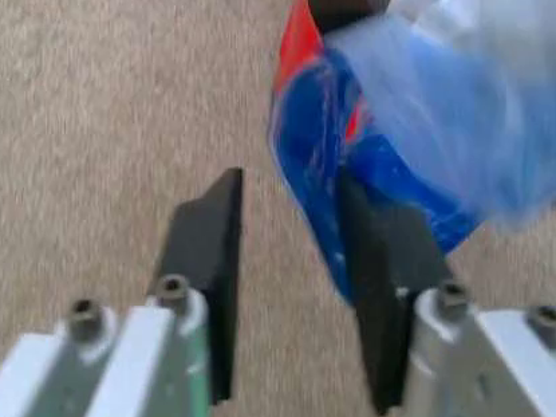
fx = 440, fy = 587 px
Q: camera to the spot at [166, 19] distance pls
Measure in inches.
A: 17.4 in
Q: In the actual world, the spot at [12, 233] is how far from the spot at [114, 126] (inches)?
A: 4.4 in
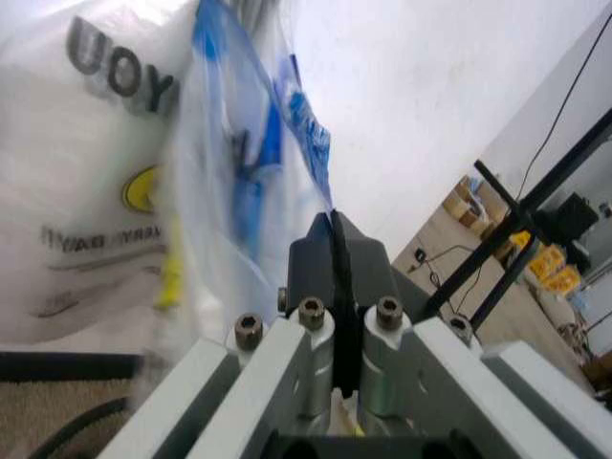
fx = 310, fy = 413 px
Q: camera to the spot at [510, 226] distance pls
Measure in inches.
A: 44.2 in
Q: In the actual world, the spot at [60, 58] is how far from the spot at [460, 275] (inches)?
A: 52.9 in
